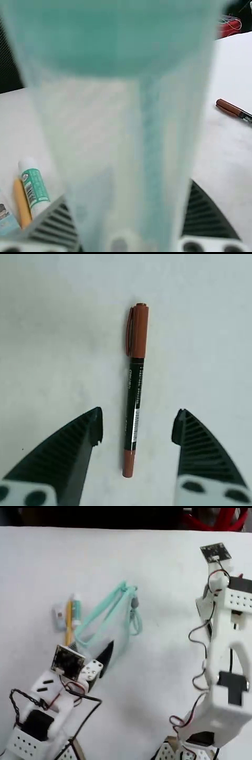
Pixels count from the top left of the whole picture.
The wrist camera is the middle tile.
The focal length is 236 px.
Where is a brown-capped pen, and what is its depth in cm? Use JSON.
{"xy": [133, 395], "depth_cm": 20.0}
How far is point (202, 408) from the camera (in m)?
0.214
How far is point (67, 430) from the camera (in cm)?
11.0
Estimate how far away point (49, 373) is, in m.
0.193
